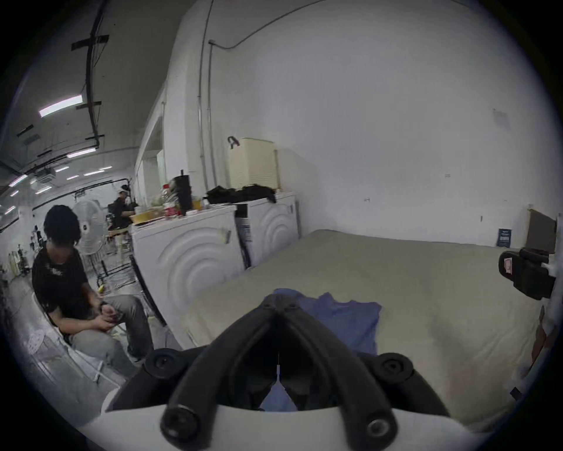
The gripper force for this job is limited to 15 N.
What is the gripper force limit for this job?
15 N
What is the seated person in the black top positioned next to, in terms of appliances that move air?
The seated person is next to a standing fan.
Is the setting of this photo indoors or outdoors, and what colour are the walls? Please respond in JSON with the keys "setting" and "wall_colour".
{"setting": "indoors", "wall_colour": "white"}
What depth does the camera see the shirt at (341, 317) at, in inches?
17 inches
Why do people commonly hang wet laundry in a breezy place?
Moving air carries moisture away, so the laundry dries faster.
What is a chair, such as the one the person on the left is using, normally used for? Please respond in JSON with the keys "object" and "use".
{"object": "chair", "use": "sitting"}
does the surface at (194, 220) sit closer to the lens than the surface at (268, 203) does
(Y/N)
Y
